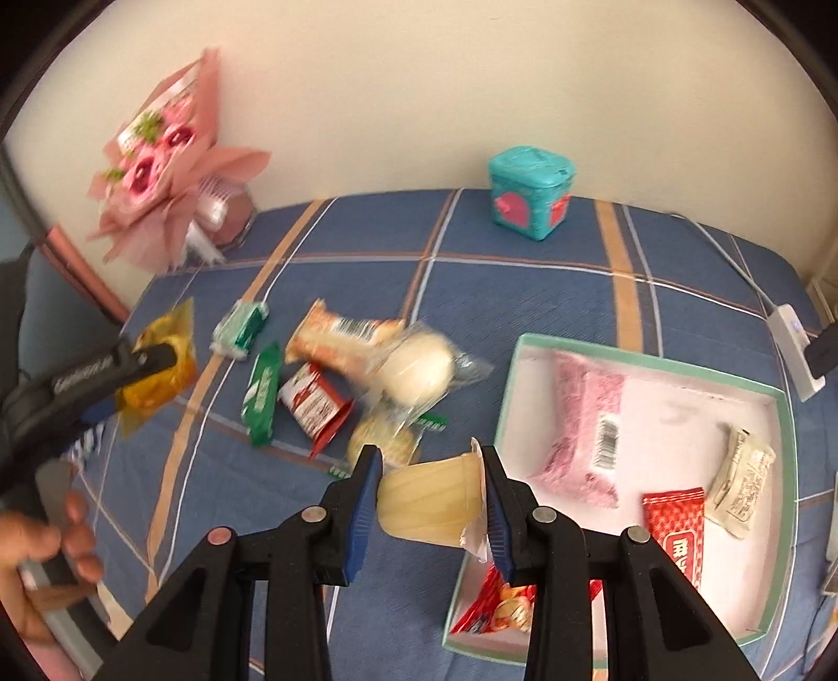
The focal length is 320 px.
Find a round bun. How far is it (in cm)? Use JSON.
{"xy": [417, 372], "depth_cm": 22.2}
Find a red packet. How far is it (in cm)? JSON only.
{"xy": [673, 514], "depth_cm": 16.4}
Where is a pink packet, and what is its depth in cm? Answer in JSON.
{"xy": [580, 469], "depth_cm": 17.7}
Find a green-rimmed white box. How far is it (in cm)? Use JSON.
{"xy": [679, 410], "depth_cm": 20.6}
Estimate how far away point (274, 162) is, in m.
0.40
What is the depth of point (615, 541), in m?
0.07
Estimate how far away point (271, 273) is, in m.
0.38
